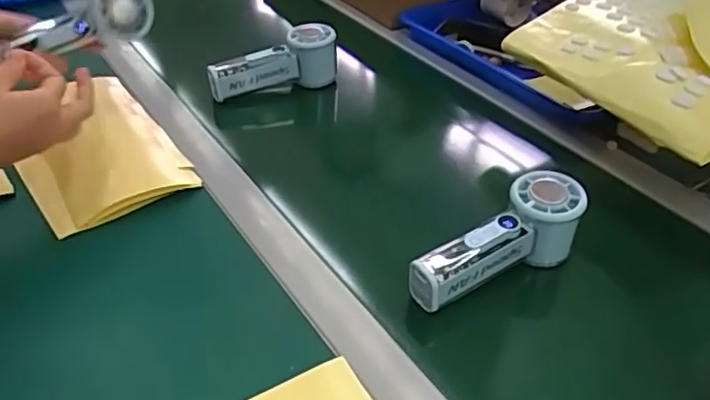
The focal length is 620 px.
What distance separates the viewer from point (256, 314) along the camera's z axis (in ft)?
1.939

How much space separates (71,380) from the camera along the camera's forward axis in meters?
0.556

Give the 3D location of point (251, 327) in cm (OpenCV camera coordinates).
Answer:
(-10.0, 12.3, 59.3)

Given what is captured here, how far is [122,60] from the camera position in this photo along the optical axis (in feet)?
2.217

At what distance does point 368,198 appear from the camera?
1796 mm

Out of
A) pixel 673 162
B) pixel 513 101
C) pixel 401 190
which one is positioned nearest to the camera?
pixel 673 162

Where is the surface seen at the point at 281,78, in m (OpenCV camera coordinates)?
(-0.086, -0.142, 0.717)

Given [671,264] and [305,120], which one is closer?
[671,264]

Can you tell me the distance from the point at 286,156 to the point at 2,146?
1.304 m

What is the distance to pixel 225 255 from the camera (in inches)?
22.63

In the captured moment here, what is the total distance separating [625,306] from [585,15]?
319 mm

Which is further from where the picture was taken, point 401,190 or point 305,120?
point 401,190

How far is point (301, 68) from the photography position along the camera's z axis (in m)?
0.717

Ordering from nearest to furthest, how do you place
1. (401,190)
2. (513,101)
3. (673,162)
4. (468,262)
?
(468,262) < (673,162) < (513,101) < (401,190)

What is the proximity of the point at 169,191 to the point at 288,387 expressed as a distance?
23.7 cm

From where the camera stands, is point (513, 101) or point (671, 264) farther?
point (513, 101)

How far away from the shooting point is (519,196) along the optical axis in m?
0.485

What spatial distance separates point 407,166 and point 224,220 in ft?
3.879

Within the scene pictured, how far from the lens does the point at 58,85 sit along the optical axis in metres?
0.516

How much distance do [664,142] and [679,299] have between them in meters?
0.214

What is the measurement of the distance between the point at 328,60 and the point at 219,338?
335 millimetres

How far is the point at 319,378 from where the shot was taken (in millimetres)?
401

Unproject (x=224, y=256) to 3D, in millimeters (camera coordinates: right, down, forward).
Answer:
(-122, 53, 575)
